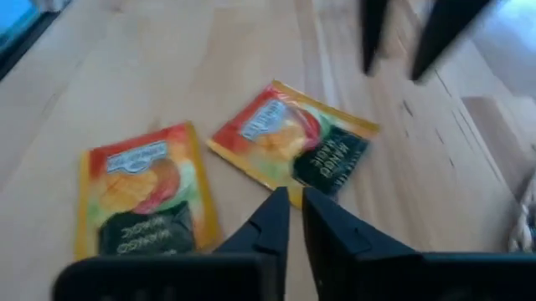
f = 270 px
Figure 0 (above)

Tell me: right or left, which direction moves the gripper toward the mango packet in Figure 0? left
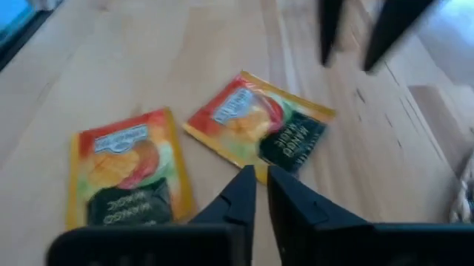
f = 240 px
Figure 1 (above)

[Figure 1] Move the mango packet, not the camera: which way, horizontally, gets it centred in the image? right
